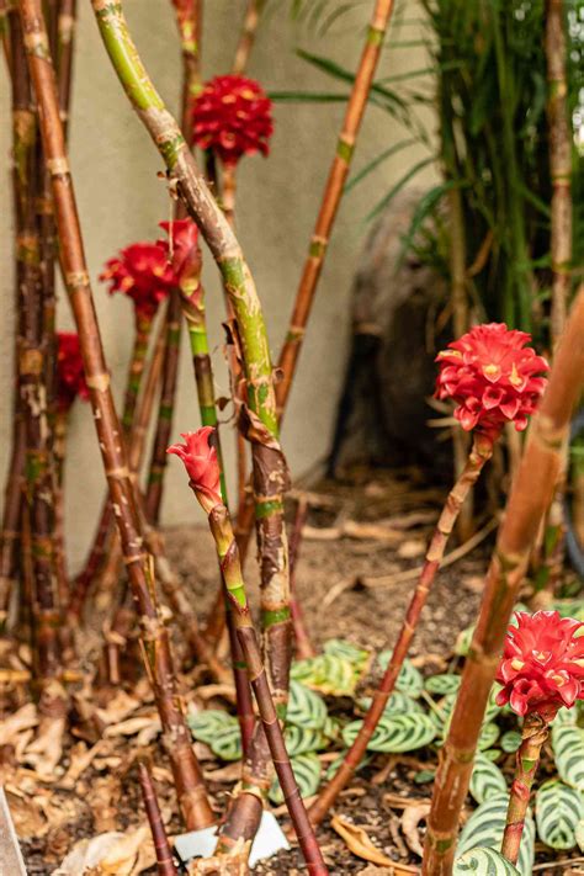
> Say the depth of the fallen leaf located at [412, 826].
about 135 centimetres
> would the red flower head located at [492, 377] be more than 16 centimetres across
Answer yes or no.
no
> In the real world, how long is the green plant stem located at [408, 625]?
about 37 centimetres
> Need to know the nearer one: the red flower head located at [492, 377] or the green leaf located at [396, 733].
the red flower head
> Depth of the plant tag located at [259, 845] from the viewer?
about 130 centimetres
